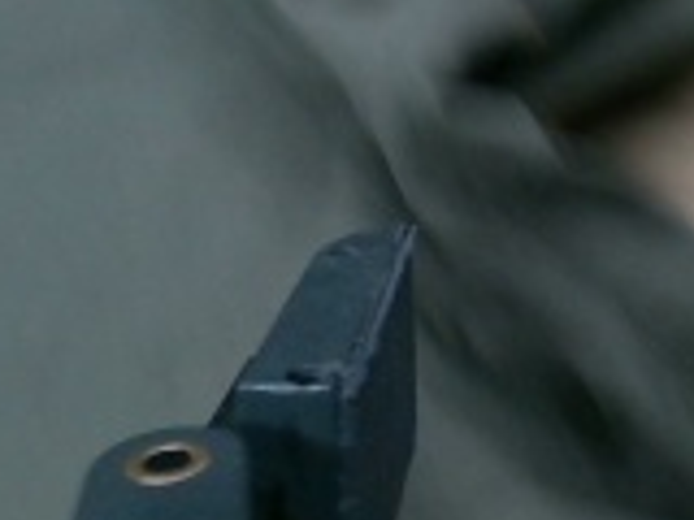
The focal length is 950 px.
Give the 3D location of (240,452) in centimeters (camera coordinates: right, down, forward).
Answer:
(-0.7, 1.4, 7.2)

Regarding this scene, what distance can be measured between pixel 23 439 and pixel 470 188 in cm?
10.0

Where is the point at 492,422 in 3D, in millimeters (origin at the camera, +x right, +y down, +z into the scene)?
(26, 29, 167)

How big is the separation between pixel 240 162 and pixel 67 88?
5.5 cm

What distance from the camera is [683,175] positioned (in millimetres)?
183

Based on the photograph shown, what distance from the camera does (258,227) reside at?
8.01 inches

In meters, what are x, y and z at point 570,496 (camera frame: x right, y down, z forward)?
(0.038, 0.040, 0.157)

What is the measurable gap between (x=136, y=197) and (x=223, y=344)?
0.149 feet

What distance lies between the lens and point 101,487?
2.75 inches

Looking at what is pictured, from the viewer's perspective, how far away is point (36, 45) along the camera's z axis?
0.825ft

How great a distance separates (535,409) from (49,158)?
130 millimetres

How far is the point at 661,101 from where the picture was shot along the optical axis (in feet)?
0.637

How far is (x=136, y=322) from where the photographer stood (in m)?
0.203

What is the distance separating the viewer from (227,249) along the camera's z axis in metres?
0.204

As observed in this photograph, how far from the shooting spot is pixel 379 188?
0.639 ft

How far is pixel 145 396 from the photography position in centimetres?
19.4

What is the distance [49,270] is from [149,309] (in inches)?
1.07

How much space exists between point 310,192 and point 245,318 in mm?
30
